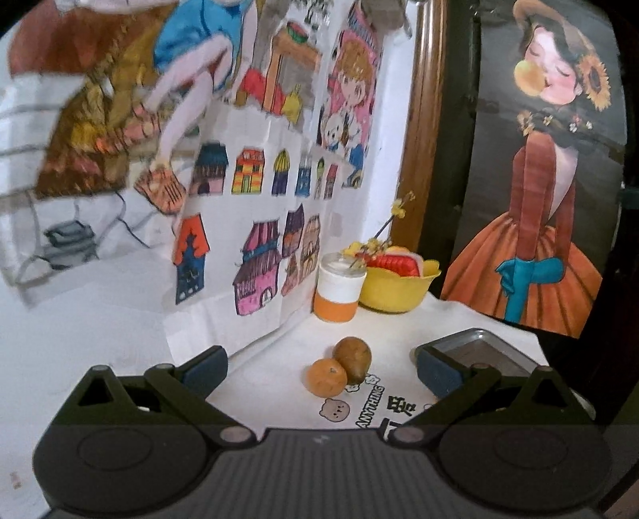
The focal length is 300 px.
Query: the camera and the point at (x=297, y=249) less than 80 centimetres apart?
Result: Yep
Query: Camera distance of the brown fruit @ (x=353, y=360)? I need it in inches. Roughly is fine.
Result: About 14 inches
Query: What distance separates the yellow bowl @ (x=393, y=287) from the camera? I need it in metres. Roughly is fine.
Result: About 0.54 metres
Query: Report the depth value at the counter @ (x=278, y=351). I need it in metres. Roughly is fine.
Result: About 0.41 metres
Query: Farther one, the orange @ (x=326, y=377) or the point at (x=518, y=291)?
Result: The point at (x=518, y=291)
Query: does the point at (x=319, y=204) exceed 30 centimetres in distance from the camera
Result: Yep
